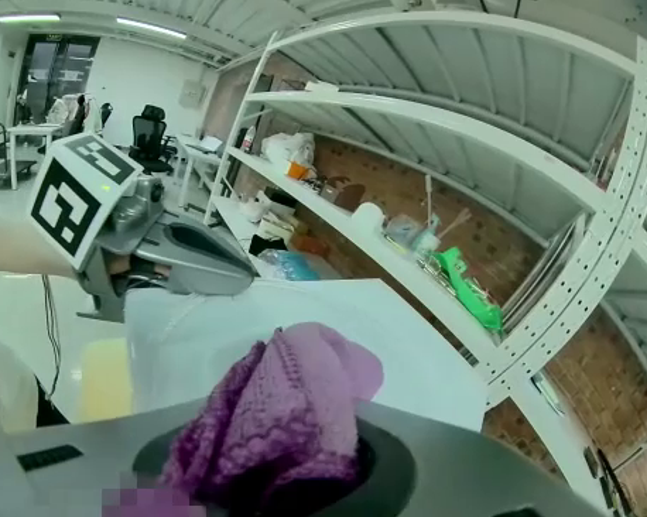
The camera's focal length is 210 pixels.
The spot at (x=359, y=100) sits 27.9 inches from the camera.
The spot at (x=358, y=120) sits 38.4 inches from the camera.
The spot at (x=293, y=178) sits 43.3 inches from the camera.
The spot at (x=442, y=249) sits 44.2 inches from the camera.
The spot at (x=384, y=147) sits 48.0 inches from the camera.
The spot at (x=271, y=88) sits 59.2 inches from the camera.
